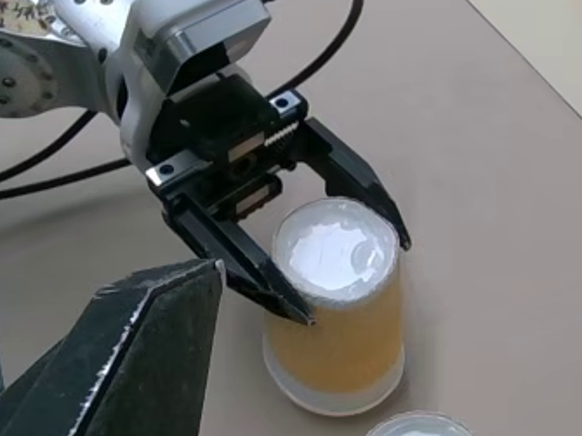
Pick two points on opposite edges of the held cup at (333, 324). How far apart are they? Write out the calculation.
Actual size ≈ 10.1 cm
Endpoints: (333, 198), (333, 416)
Apparent size = 416 - 198 = 218 px
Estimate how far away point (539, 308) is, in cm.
38.0
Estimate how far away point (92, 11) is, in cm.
30.9
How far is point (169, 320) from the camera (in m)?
0.077
